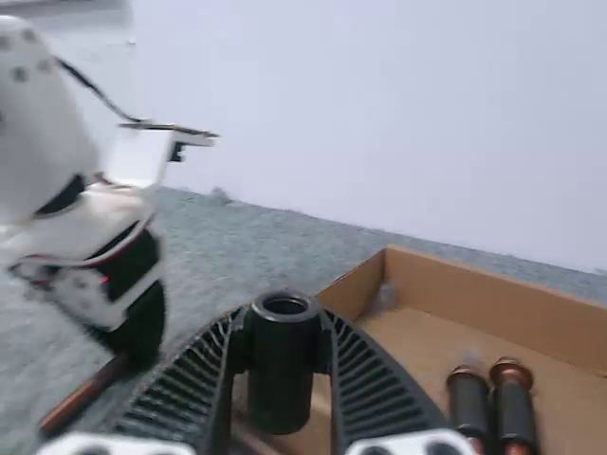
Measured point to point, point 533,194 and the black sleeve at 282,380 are three hundred forty-five millimetres apart.
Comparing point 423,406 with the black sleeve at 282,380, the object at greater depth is the black sleeve at 282,380.
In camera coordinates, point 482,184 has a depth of four hundred one millimetres.
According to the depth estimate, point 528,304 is two hundred fifty-six millimetres from the camera.
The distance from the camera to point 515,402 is one hundred ninety-nine millimetres.
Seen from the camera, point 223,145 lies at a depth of five hundred thirty-five millimetres.
